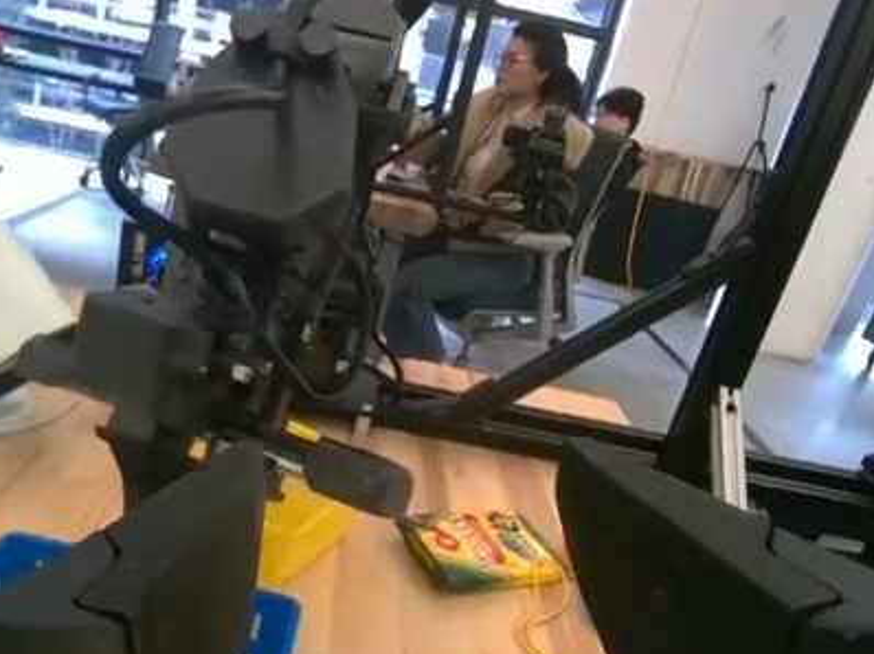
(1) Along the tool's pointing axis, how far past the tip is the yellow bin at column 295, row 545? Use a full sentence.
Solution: Only counting the approach direction, the yellow bin at column 295, row 545 is forward of the fingertip plane by 25.5 centimetres.
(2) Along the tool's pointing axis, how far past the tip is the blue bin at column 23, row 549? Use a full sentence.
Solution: Only counting the approach direction, the blue bin at column 23, row 549 is forward of the fingertip plane by 19.8 centimetres.
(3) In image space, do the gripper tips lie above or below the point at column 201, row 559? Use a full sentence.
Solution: The gripper tips appear above the point at column 201, row 559 in the camera image.
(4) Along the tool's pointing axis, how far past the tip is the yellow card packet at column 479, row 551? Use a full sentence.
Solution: Only counting the approach direction, the yellow card packet at column 479, row 551 is forward of the fingertip plane by 31.7 centimetres.
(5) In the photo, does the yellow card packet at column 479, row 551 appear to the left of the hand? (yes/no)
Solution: No
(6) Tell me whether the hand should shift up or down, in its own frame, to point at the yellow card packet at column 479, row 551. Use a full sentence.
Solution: To aim directly at the yellow card packet at column 479, row 551, the end effector must shift, in its own frame, down.
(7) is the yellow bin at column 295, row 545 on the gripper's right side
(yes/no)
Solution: No
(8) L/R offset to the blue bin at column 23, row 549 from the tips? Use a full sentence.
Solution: For the fingers to line up with the blue bin at column 23, row 549, the hand should shift 17.6 centimetres to the left.
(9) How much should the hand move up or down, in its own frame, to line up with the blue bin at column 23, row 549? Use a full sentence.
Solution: The up/down move of the end effector in its own frame that lines it up with the blue bin at column 23, row 549 is 15.9 centimetres down.
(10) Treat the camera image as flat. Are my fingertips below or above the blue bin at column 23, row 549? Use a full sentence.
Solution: The fingertips appear above the blue bin at column 23, row 549 in the camera image.
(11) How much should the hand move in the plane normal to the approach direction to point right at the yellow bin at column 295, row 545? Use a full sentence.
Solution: Aligning the claw with the yellow bin at column 295, row 545 in the gripper frame takes 4.7 centimetres to the left and 19.6 centimetres down.
